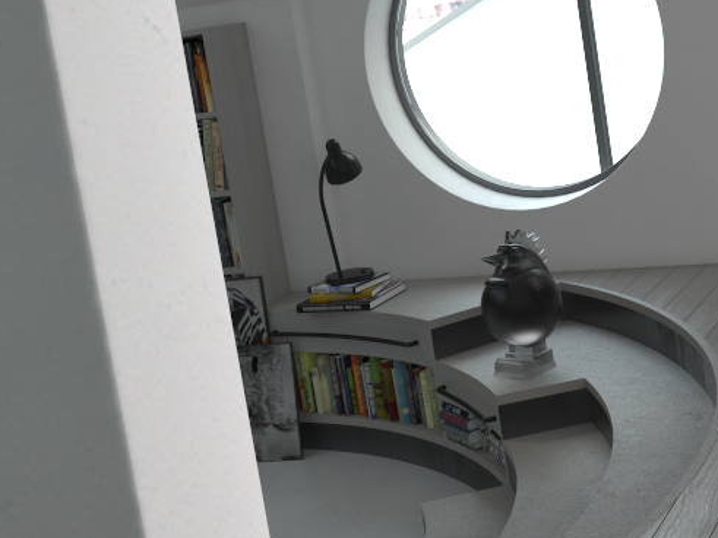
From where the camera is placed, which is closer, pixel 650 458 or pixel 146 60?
pixel 146 60

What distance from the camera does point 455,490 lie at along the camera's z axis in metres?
5.45

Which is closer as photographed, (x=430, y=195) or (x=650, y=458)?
(x=650, y=458)

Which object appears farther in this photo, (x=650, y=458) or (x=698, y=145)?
(x=698, y=145)

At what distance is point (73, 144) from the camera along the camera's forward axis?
3.19 feet

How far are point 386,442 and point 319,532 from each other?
0.80 metres

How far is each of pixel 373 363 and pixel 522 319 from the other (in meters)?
1.15

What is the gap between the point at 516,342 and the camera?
503cm

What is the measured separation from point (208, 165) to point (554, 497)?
104 inches

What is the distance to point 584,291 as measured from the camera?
5606 millimetres

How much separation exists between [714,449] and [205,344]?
8.74ft

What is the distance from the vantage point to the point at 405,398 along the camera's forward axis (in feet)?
19.2

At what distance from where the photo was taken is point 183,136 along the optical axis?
3.57ft

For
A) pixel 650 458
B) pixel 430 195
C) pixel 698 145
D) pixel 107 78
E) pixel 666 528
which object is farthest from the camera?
pixel 430 195

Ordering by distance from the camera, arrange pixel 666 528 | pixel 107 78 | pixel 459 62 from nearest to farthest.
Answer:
1. pixel 107 78
2. pixel 666 528
3. pixel 459 62

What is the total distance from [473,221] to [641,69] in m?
37.1

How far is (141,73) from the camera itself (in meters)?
1.04

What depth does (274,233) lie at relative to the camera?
6.44m

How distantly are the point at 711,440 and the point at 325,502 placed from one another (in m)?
2.35

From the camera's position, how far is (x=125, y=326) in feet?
3.34

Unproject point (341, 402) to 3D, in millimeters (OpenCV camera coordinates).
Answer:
(-80, 623, 6148)

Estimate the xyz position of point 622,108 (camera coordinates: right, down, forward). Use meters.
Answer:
(8.64, -5.25, 41.99)

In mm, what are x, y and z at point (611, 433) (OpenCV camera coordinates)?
(873, 565, 4494)
